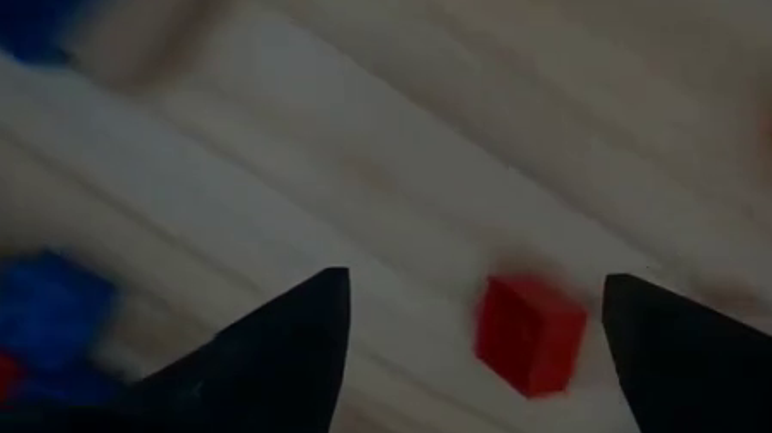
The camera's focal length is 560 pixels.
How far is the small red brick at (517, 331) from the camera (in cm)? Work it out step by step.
Actual size: about 3.7 cm
Edges: (477, 318), (578, 351)
Apparent size = sqrt((578 - 477)^2 + (351 - 318)^2) = 106 px
Depth = focal length * actual size / apparent size = 560 * 3.7 / 106 = 19.5 cm
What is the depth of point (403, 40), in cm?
19.7
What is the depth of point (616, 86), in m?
0.199
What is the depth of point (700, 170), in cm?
20.5
